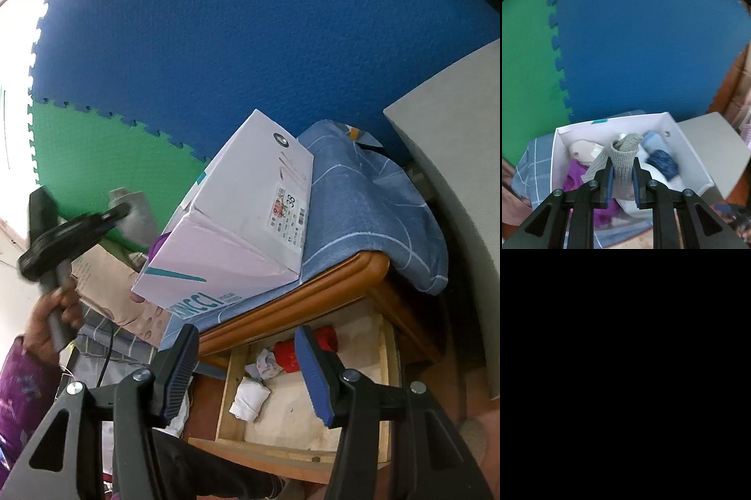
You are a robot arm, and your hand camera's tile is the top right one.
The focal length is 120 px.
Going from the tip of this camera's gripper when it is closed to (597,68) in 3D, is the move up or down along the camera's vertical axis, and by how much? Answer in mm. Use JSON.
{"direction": "up", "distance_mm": 231}

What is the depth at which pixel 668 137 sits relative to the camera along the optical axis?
32.6 centimetres

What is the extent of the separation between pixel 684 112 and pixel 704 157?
38.3cm

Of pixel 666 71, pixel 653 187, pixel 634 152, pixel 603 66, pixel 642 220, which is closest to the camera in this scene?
pixel 653 187

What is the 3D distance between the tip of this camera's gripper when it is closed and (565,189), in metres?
0.162

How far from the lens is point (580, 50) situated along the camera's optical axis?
0.963 ft

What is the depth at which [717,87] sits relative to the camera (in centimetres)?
67.2

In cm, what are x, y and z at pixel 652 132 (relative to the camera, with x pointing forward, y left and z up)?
(35.0, -7.8, -2.2)

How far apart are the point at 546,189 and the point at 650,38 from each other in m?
0.581

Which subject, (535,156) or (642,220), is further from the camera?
(535,156)

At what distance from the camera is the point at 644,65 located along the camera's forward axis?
1.350 feet

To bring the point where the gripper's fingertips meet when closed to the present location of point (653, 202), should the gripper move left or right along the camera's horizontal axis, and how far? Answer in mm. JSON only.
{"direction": "right", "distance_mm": 21}

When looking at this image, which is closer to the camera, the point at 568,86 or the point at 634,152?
the point at 634,152

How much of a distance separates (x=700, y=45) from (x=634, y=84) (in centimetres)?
40.3

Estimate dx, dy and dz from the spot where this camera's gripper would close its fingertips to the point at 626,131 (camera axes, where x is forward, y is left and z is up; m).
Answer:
(0.197, -0.003, 0.022)

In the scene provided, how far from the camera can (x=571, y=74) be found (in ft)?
1.112

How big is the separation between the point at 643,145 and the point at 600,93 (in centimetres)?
25.0

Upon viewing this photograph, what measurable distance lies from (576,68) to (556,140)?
24.3 cm

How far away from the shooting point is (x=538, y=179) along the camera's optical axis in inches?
9.87

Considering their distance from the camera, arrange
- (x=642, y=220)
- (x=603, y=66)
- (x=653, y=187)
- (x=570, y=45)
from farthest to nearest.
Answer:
(x=603, y=66) > (x=570, y=45) > (x=642, y=220) > (x=653, y=187)

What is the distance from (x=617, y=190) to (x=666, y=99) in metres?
0.547

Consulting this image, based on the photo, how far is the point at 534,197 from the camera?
0.205 metres

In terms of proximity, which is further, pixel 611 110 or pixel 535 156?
pixel 611 110

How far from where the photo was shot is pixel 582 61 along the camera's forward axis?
0.324m

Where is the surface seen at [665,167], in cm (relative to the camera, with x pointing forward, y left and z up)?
(25.7, -9.4, -10.1)

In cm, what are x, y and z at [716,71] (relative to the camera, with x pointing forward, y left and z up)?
(55.1, -60.1, 36.3)

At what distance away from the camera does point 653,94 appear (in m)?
0.528
